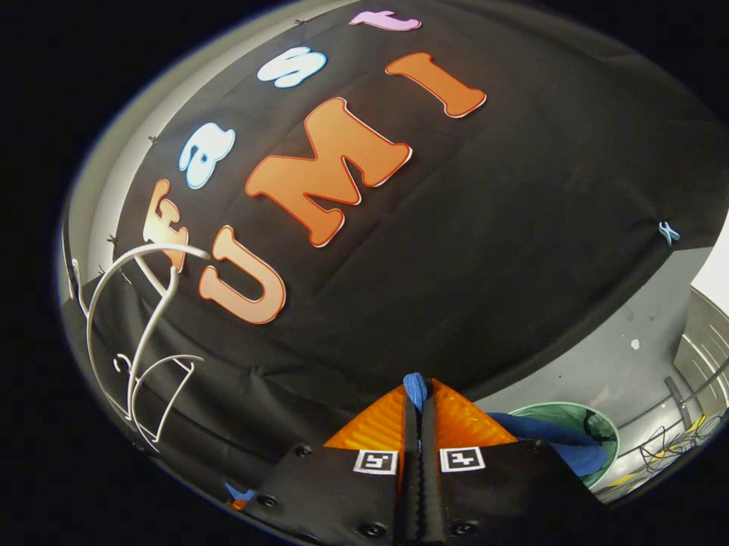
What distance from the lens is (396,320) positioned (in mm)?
712

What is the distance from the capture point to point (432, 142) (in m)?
0.520

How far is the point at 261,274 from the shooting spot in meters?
0.669

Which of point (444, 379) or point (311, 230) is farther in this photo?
point (444, 379)

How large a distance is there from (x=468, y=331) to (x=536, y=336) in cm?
30.2

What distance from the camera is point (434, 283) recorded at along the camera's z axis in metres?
0.660

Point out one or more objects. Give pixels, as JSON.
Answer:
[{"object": "green laundry hamper", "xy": [571, 418]}]

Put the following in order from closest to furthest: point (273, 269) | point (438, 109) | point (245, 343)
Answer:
point (438, 109) → point (273, 269) → point (245, 343)

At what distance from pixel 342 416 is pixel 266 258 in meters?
0.896

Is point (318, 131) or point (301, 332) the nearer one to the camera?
point (318, 131)

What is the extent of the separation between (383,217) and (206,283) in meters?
0.617

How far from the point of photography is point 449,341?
2.399 ft

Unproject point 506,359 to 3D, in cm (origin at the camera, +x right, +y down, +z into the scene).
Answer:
(52.9, 38.0, 75.7)

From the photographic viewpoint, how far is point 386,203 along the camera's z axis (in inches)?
23.26

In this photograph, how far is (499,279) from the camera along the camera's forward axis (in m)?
0.638

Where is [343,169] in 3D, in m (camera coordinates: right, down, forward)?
(-0.064, -0.295, 0.567)

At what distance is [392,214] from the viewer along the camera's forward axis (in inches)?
23.61

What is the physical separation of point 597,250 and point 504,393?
2.749 ft
